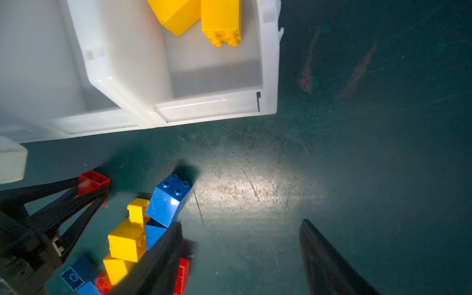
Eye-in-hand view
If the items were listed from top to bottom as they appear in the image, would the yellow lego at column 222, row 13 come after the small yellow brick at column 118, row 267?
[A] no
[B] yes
A

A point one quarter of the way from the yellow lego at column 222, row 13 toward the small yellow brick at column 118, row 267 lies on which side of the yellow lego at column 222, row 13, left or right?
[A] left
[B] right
A

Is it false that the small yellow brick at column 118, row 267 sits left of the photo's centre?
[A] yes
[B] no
B

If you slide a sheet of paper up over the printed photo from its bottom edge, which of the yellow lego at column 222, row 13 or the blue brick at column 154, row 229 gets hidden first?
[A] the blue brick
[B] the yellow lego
A

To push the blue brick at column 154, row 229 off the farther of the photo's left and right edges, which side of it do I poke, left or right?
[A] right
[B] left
B

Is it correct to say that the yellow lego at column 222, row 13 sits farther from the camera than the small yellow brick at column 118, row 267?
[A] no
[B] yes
A

